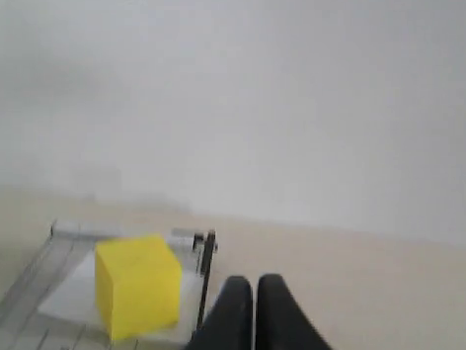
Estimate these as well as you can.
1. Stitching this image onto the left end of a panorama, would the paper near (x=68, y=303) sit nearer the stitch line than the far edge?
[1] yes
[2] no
[2] no
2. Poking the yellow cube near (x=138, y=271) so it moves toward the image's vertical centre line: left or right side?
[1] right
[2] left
[2] left
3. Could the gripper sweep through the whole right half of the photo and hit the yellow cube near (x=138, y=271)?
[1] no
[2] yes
[1] no
